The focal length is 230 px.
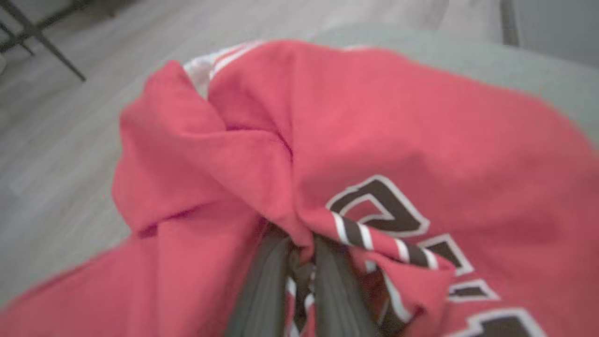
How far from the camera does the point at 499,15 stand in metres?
0.920

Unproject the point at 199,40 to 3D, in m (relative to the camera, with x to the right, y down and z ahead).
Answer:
(-0.388, -0.540, 0.876)

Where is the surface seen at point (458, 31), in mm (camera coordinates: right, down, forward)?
(613, -569, 852)

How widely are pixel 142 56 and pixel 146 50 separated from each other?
3.8 cm

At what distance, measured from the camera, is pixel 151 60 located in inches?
32.52

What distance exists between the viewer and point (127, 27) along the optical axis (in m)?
0.959

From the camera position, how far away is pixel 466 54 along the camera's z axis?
0.609ft

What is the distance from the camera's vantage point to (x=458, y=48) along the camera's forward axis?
0.190 metres

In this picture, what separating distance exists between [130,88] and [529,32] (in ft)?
3.978

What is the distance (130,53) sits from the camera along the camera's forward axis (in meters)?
0.858

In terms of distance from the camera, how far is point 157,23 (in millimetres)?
961

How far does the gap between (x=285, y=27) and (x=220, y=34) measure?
10.19 inches

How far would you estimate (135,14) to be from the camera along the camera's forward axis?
1.014 metres

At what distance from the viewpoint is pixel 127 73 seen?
0.796 m

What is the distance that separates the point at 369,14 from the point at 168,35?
0.829m

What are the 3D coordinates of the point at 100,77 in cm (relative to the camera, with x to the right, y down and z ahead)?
(-71.8, -36.7, 79.4)
